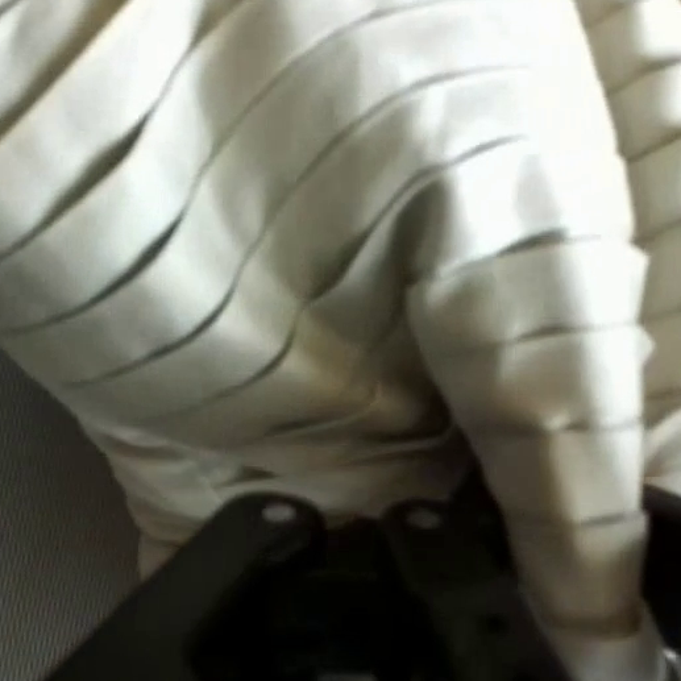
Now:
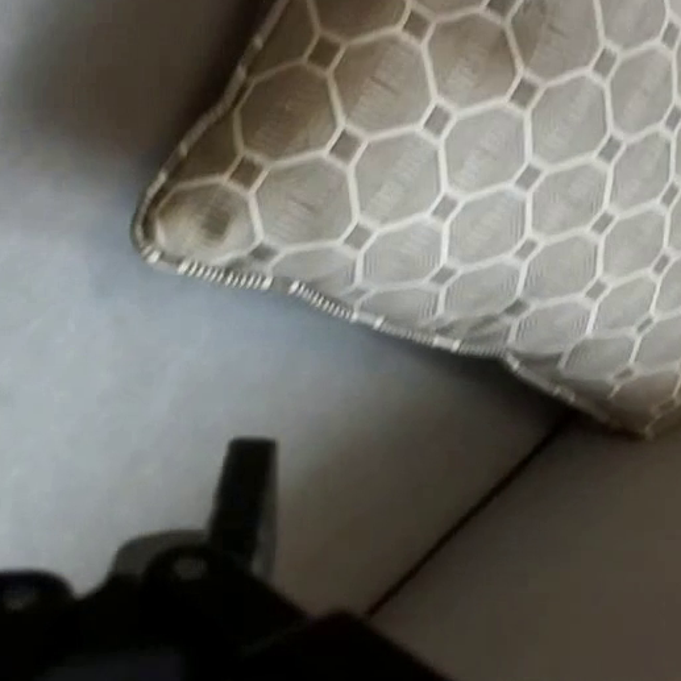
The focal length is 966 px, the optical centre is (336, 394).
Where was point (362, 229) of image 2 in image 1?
out of view
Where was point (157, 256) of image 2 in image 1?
out of view
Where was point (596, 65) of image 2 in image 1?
out of view
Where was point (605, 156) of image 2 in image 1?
out of view
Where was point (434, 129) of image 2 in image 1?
out of view
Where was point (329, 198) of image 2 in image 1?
out of view
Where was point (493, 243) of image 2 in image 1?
out of view
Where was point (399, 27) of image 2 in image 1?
out of view
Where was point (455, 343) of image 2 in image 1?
out of view
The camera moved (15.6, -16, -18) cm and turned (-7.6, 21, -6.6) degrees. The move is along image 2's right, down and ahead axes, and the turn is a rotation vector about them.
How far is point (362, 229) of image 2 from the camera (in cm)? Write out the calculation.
In image 1: out of view, so can't triangulate
Depth by eye ≈ 47.2 cm
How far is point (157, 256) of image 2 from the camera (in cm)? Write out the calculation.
In image 1: out of view, so can't triangulate
Depth by eye ≈ 46.3 cm
